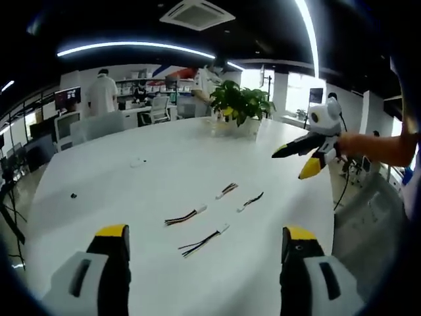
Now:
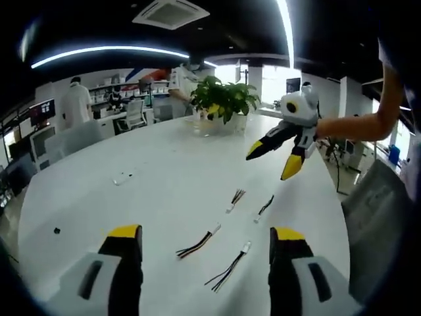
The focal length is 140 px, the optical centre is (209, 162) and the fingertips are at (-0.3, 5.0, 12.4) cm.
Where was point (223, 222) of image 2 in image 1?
[209, 205]
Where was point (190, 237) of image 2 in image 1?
[179, 211]
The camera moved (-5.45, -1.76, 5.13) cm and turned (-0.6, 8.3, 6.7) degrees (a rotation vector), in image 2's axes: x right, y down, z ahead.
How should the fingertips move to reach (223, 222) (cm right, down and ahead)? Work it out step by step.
Same point in image 1: (209, 205)
Lens distortion: small
Without the rotation = (209, 205) rotated by (0.6, -8.3, -6.7) degrees = (194, 205)
Disparity in x = 194 − 223 = -29 px
Pixels from centre = 194 − 209 = -15 px
Depth = (focal length × move right − pixels from centre × move ahead) / disparity = (140 × (-5.45) − (-15) × 5.13) / (-29) = (-763 − (-76.95)) / (-29) = -686.05 / (-29) = 23.7 cm
Right of the camera ≈ 2.5 cm
Down from the camera ≈ 10.8 cm
From the fingertips = (right, down, depth) − fingertips = (2.5, 10.8, 23.7) − (-0.3, 5.0, 12.4) = (2.8, 5.8, 11.3) cm
Between the fingers? no
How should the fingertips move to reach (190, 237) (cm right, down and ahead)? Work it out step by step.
Same point in image 1: (179, 211)
Lens distortion: significant, but it mostly cancels in the depth
Without the rotation = (179, 211) rotated by (0.6, -8.3, -6.7) degrees = (163, 216)
Disparity in x = 163 − 190 = -27 px
Pixels from centre = 163 − 209 = -46 px
Depth = (focal length × move right − pixels from centre × move ahead) / disparity = (140 × (-5.45) − (-46) × 5.13) / (-27) = (-763 − (-235.98)) / (-27) = -527.02 / (-27) = 19.5 cm
Right of the camera ≈ -3.0 cm
Down from the camera ≈ 11.7 cm
From the fingertips = (right, down, depth) − fingertips = (-3.0, 11.7, 19.5) − (-0.3, 5.0, 12.4) = (-2.7, 6.7, 7.1) cm
Between the fingers? no
